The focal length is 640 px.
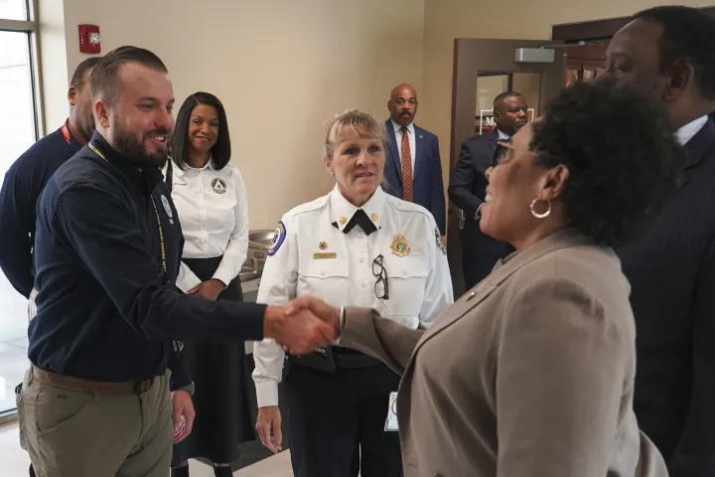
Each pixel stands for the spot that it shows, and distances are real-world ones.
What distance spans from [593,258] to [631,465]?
38 cm

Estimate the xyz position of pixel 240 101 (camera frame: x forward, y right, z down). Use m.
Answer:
(4.34, -0.79, -0.93)

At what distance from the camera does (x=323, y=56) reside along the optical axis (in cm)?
488

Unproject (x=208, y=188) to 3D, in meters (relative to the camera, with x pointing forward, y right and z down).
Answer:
(2.96, -0.69, -0.23)

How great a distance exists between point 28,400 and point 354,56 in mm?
4067

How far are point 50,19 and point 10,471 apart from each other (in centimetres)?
228

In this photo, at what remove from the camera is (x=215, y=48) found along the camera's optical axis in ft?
13.6

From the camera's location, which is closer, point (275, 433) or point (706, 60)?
point (706, 60)

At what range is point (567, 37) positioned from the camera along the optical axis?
486cm

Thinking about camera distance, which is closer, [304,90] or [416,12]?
[304,90]

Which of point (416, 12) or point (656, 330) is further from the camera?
point (416, 12)

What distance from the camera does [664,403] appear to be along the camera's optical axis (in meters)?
1.28

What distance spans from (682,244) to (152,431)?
54.0 inches

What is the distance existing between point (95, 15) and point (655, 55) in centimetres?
311

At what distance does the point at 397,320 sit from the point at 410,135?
3.05 metres

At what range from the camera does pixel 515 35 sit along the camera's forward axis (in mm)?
5109

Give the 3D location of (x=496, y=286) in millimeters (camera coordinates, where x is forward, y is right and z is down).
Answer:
(1022, 222, 77)

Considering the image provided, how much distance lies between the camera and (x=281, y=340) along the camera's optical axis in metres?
1.53

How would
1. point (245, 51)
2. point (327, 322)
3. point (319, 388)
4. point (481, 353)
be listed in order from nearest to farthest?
point (481, 353), point (327, 322), point (319, 388), point (245, 51)

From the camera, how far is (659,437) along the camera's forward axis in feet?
4.25

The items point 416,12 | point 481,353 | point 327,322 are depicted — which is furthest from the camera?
point 416,12

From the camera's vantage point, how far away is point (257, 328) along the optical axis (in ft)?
4.96

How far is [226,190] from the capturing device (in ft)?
9.91
